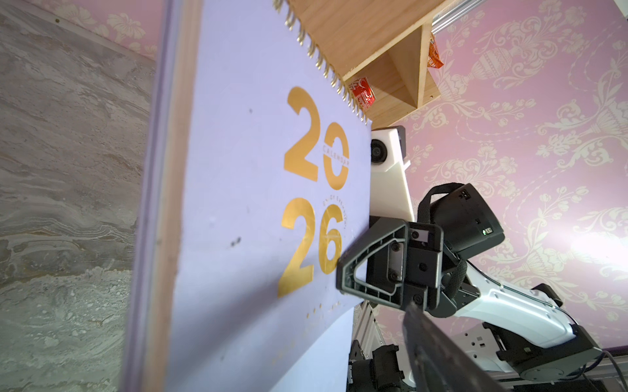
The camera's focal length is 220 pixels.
(1) Do the fingers need to come up or go down in the wrist cam's view to aim at the spiral binding?
Solution: up
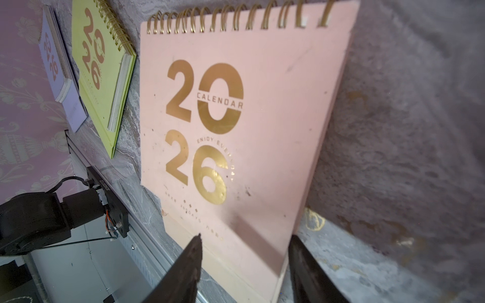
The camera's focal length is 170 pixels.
(2) Do the fingers need to come up or go down in the wrist cam's view to aim at the peach-pink spiral-bound calendar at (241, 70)?
Solution: up
